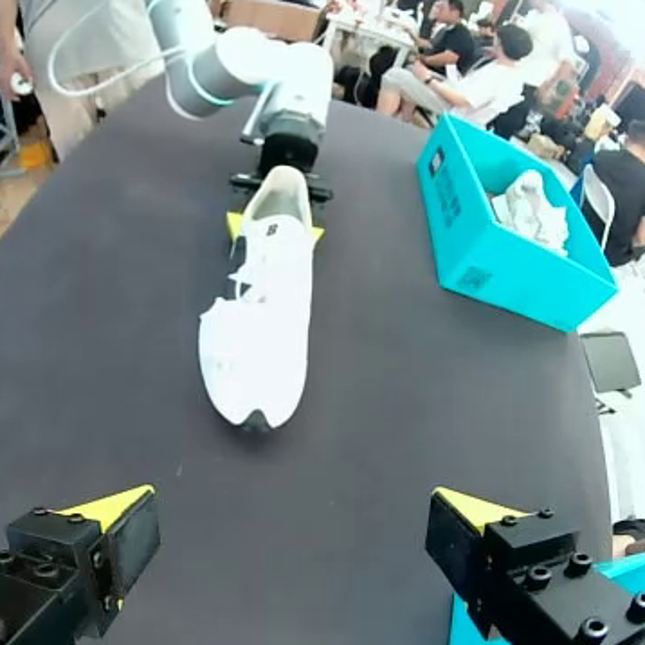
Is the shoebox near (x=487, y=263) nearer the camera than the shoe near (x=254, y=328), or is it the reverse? shoe
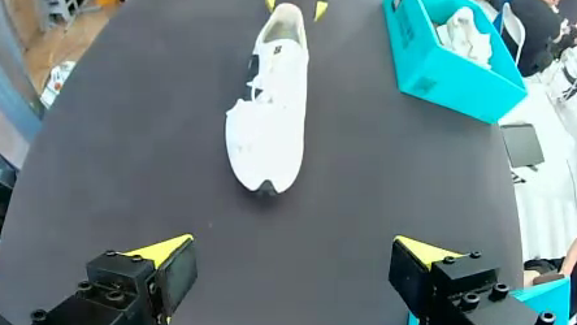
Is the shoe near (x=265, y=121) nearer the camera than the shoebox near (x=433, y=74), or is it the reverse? shoe
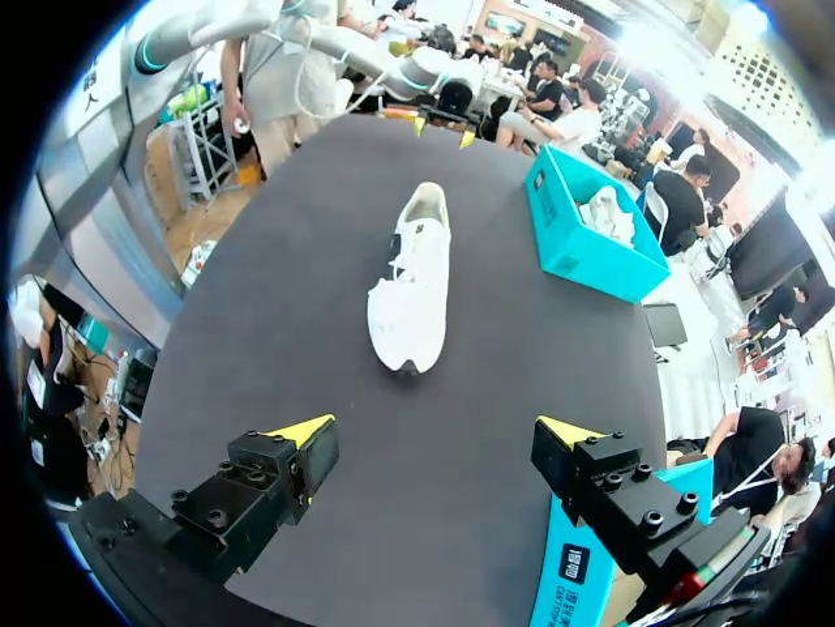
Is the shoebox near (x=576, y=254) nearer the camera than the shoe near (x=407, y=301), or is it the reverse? shoe
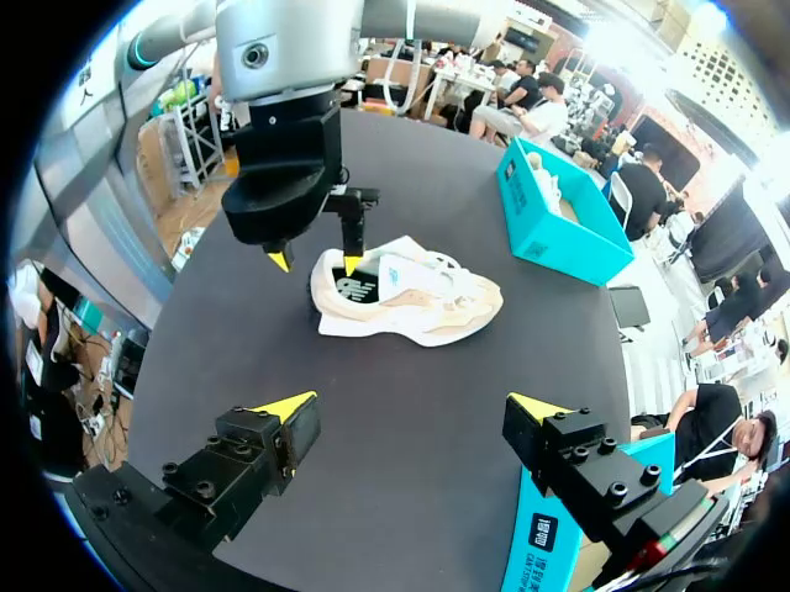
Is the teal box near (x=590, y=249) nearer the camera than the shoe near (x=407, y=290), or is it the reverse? shoe
